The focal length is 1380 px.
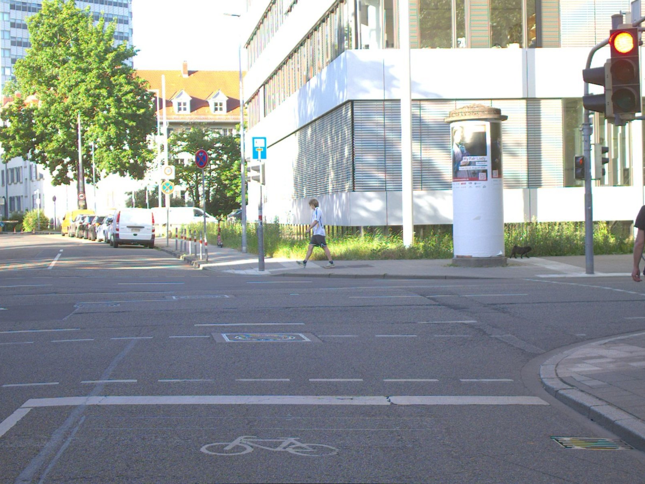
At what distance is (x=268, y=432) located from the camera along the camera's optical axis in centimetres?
993

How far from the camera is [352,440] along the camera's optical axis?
966cm

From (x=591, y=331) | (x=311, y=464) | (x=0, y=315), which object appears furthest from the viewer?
(x=0, y=315)

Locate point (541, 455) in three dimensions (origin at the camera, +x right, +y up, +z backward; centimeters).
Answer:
(146, -142, -923)

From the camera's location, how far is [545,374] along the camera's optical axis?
1357 cm

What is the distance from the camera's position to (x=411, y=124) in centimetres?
4722

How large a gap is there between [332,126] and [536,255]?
17542mm

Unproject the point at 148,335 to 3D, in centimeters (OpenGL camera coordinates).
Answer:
(-218, -116, -1725)

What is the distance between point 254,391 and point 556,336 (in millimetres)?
6171

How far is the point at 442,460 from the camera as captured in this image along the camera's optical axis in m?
8.86

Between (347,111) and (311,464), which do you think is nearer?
(311,464)

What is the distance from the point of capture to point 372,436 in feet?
32.5

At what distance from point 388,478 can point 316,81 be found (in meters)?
54.3

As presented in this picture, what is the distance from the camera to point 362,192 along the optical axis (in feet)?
154

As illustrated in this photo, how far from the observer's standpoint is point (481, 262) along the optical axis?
119 feet

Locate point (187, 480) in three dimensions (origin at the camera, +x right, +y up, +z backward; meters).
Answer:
(-0.79, -1.39, -8.11)

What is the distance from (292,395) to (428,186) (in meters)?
35.8

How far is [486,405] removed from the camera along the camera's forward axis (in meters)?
11.5

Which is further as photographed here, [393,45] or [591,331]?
[393,45]

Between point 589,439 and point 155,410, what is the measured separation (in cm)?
343

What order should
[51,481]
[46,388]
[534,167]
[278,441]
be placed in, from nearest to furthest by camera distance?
[51,481] < [278,441] < [46,388] < [534,167]

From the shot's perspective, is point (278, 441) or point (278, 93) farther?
point (278, 93)

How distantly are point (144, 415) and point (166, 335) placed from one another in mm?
6459
